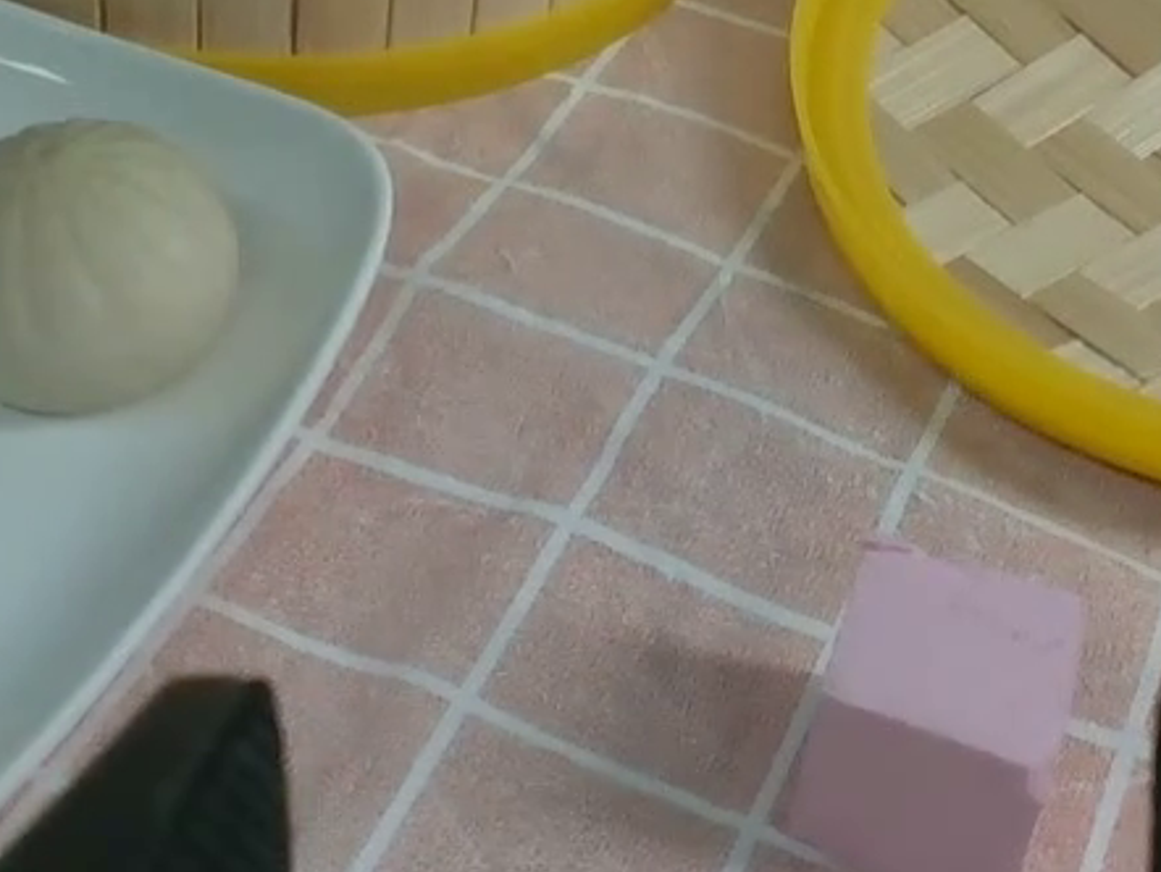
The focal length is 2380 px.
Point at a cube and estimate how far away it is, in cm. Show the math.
Location: (949, 686)
Endpoints: (819, 695), (1054, 762)
Apparent size = √((1054 − 819)² + (762 − 695)²) = 244 px
True size ≈ 3.3 cm
Depth = focal length × true size ÷ apparent size = 2380 × 3.3 ÷ 244 = 32.2 cm
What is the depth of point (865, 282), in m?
0.449
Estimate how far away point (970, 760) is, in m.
0.328
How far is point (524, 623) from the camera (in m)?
0.380
